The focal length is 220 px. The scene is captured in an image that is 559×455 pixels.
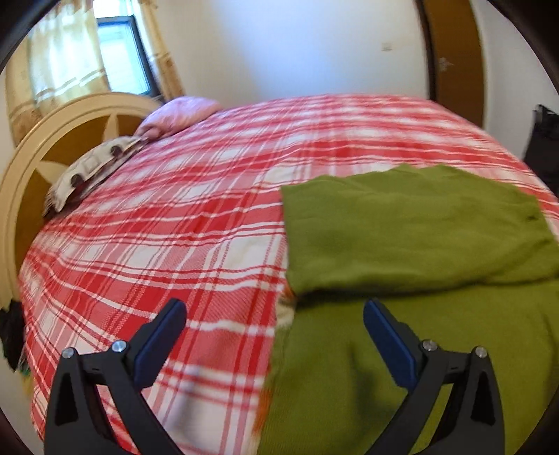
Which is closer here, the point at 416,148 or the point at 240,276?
the point at 240,276

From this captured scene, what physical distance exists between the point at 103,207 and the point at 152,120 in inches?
33.41

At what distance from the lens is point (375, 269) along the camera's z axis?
0.476 ft

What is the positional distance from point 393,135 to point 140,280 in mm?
527

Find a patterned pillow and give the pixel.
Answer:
[91, 172]

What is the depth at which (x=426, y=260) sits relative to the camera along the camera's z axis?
0.464 ft

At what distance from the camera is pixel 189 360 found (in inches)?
5.35

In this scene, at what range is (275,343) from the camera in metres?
0.132

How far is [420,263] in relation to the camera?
0.460 feet

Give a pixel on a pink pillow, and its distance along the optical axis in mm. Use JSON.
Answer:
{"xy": [178, 116], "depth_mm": 982}

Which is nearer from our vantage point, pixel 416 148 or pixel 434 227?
pixel 434 227

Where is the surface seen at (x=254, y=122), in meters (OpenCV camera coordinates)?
(-0.067, -0.405, 0.669)

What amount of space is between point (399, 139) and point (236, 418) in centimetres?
50.4

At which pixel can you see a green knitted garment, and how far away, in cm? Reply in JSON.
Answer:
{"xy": [419, 238], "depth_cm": 16.1}

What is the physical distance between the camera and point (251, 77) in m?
1.667

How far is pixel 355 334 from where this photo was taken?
125 mm

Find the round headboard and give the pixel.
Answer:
[45, 147]

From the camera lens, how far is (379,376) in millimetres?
101

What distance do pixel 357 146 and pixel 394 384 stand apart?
37.8cm

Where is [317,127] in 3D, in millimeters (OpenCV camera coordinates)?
(110, -275, 472)

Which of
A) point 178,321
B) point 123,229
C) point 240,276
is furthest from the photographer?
point 123,229
